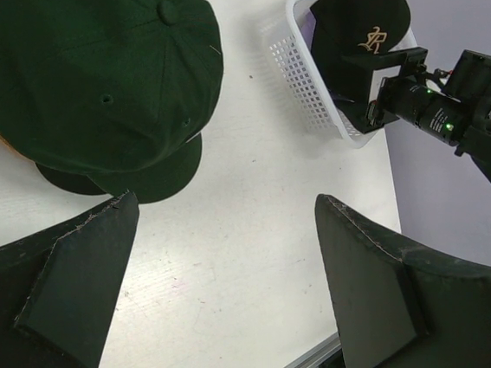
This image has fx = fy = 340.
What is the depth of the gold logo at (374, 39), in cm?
57.2
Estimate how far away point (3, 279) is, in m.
0.065
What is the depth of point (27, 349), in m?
0.074
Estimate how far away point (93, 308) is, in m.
0.106
